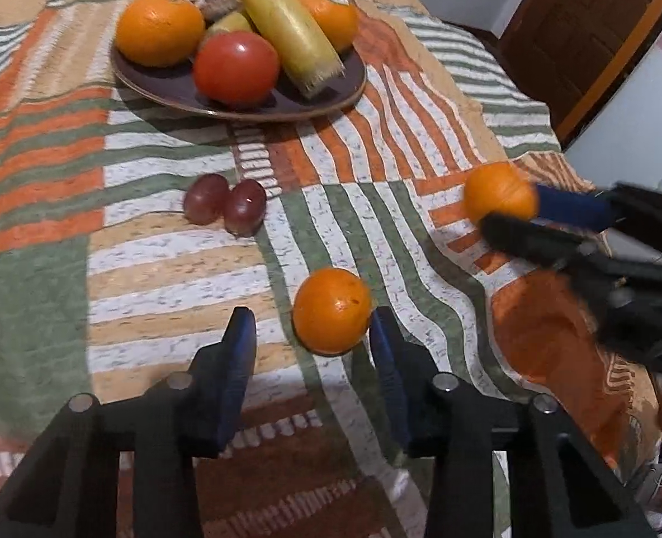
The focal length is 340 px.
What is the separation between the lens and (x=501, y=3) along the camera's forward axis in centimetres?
144.6

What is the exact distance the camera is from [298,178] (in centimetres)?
18.1

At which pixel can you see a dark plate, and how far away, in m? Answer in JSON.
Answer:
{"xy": [179, 90], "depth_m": 0.176}

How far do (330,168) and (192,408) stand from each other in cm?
14.9

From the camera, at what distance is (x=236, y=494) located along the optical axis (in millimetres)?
102

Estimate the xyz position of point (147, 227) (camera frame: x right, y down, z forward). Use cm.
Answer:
(-8.7, -1.8, 14.7)

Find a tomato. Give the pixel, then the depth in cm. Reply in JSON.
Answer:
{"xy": [236, 67], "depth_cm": 15.4}

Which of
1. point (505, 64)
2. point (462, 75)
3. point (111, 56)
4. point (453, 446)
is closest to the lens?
point (453, 446)

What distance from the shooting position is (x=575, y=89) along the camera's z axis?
4.306ft

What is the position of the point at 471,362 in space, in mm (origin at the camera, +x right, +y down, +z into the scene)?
(73, 50, 164)

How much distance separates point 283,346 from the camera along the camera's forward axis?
0.14m

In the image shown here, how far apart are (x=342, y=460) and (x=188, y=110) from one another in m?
0.18

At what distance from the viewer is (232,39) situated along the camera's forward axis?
0.498 ft

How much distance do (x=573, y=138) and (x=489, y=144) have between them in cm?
116.8

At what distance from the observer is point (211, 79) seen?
156 millimetres

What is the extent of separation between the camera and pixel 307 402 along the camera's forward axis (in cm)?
13.2

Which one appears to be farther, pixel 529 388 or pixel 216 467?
pixel 529 388

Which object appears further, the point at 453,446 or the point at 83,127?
the point at 83,127

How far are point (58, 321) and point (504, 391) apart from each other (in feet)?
0.72
